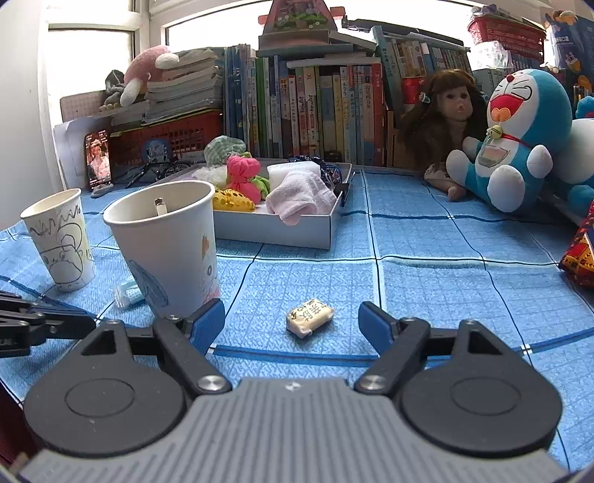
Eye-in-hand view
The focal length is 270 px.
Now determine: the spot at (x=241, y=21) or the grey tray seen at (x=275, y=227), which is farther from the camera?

the spot at (x=241, y=21)

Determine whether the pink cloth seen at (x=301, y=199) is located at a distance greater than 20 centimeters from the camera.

yes

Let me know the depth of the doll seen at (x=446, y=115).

approximately 40.6 centimeters

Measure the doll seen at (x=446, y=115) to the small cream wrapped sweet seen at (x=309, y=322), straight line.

approximately 44.5 centimeters

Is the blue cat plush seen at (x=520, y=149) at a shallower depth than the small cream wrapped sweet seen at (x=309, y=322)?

no

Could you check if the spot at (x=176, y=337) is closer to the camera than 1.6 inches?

no

